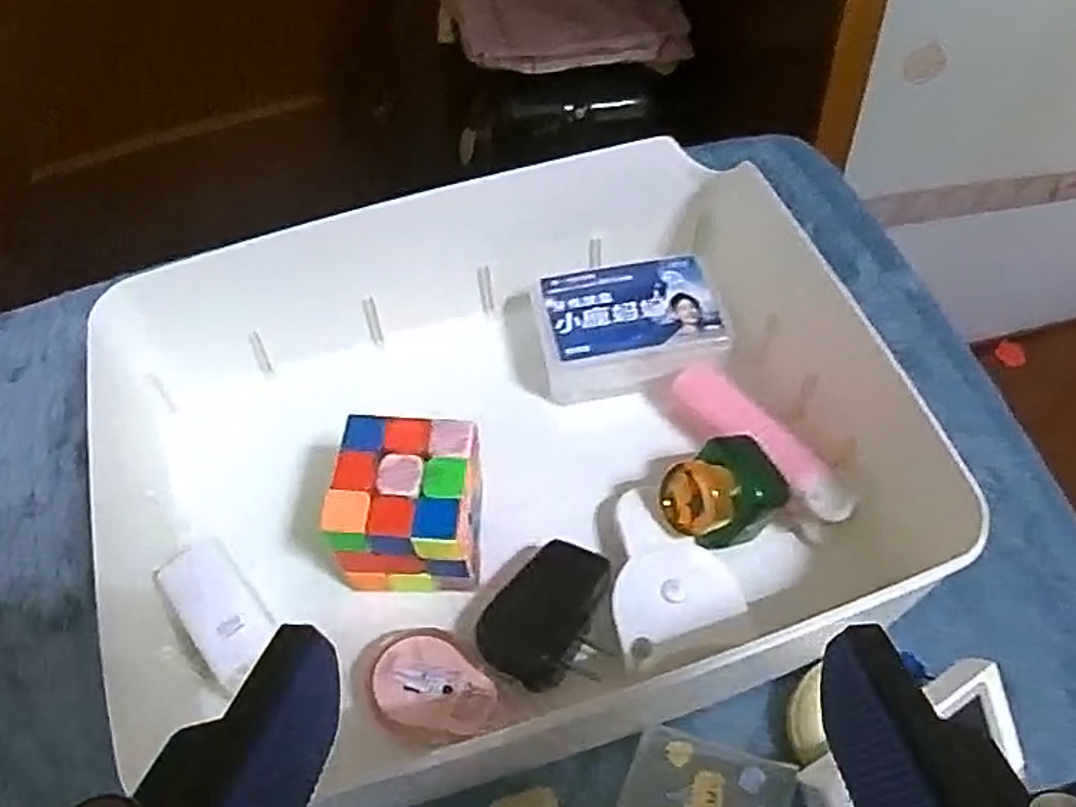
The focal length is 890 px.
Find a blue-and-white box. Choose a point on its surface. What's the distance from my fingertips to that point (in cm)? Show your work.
Where the fingertips would meet: pixel (570, 644), depth: about 13.1 cm
Blue-and-white box: pixel (635, 323), depth: about 40.9 cm
Forward = object depth - fingertip depth = 40.9 - 13.1 = 27.8 cm
Right of the fingertips: about 3.0 cm
Down from the fingertips: about -7.7 cm
Total distance = sqrt(forward^2 + right^2 + down^2) = sqrt(27.8^2 + 3.0^2 + (-7.7)^2) = 29.0 cm
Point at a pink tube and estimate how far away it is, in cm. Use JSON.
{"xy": [752, 417], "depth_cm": 38.8}
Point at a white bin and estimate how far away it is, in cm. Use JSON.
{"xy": [914, 585], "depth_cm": 27.9}
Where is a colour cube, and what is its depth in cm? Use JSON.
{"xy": [408, 498], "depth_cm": 33.3}
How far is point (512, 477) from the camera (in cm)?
40.1
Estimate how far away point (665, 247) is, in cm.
46.1
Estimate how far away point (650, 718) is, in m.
0.31
